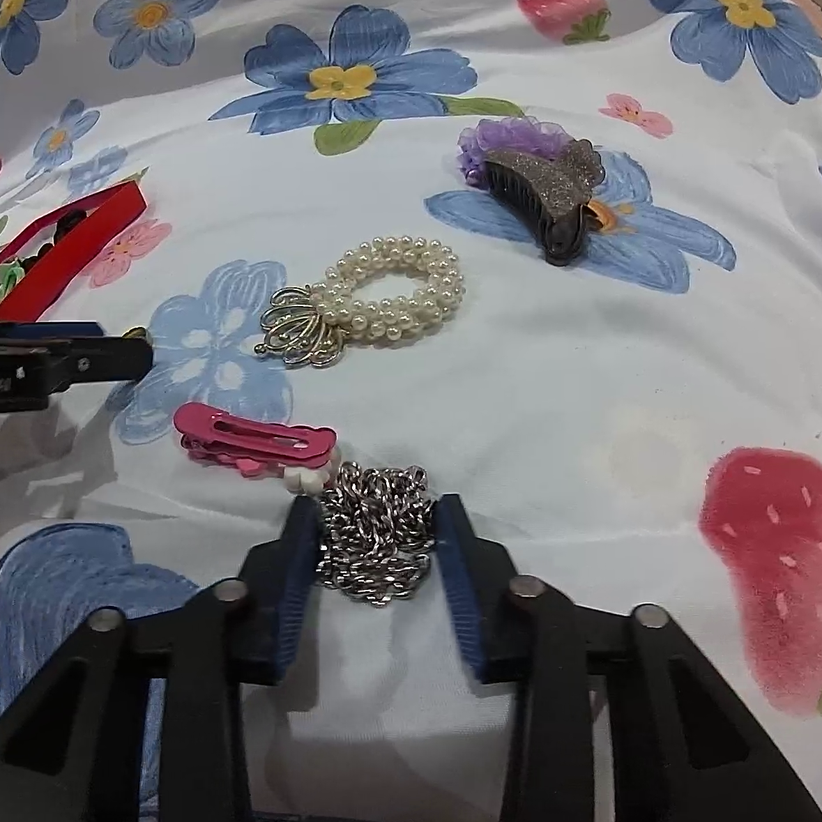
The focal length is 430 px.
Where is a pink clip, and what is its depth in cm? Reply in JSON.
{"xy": [218, 437], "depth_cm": 13.3}
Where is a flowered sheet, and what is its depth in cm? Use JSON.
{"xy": [683, 418], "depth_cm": 12.0}
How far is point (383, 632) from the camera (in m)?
0.096
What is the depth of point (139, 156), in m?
0.366
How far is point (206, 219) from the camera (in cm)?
24.9
